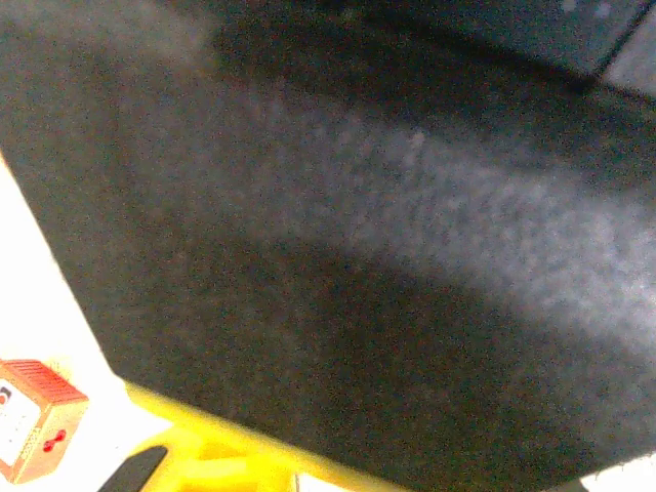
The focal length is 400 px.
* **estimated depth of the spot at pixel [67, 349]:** 8.1 inches
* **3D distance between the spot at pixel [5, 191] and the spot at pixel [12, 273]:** 2.1 inches
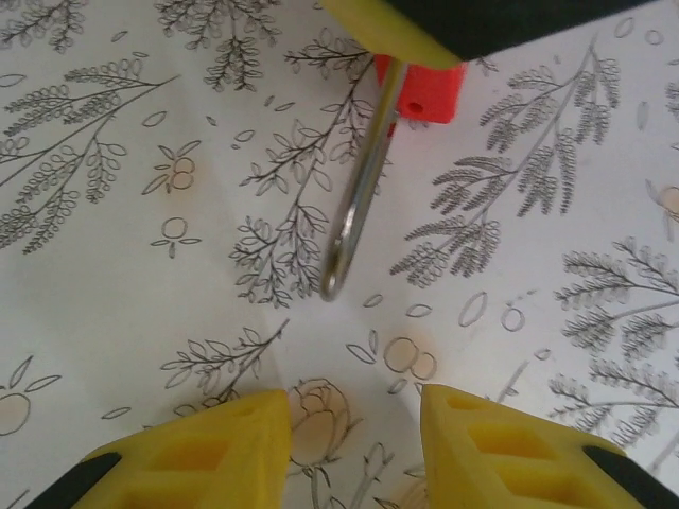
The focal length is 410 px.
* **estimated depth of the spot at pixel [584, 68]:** 5.3 inches
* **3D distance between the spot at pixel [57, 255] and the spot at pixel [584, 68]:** 6.4 inches
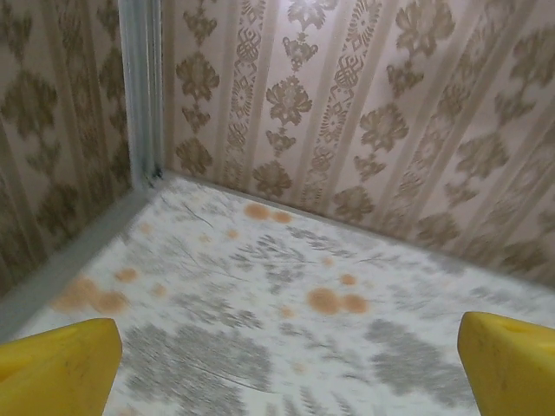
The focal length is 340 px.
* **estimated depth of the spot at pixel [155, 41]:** 18.8 inches
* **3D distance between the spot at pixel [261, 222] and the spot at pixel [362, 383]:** 10.2 inches
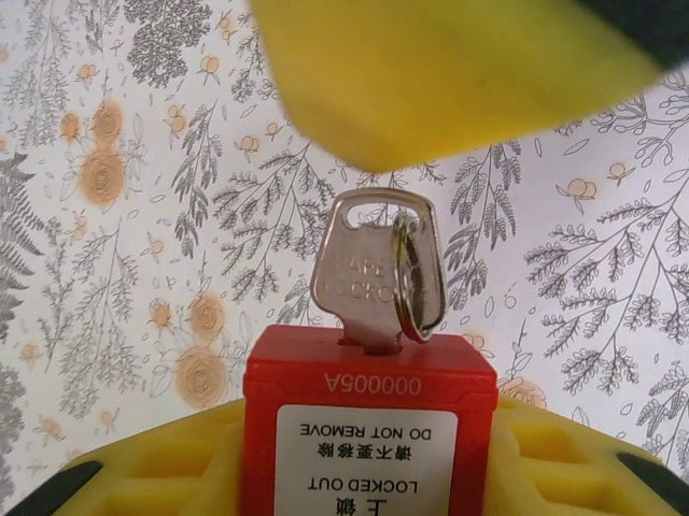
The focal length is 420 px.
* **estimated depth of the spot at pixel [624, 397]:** 8.1 inches
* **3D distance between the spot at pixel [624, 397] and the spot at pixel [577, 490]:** 7.3 inches
